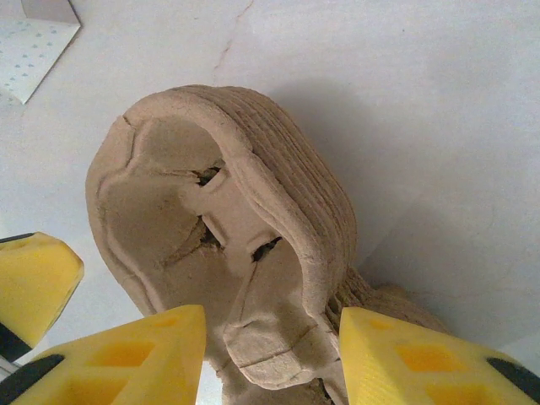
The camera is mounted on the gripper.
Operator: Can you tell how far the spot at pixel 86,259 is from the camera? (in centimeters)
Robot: Maybe 32 cm.
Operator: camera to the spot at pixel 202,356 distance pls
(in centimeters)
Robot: The depth is 9 cm.
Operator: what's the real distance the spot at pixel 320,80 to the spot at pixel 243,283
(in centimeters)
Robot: I get 10 cm.
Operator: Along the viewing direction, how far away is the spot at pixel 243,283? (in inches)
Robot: 6 in or so.
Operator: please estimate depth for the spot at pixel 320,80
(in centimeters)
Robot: Approximately 16 cm.
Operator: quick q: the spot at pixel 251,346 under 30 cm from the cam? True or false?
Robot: true
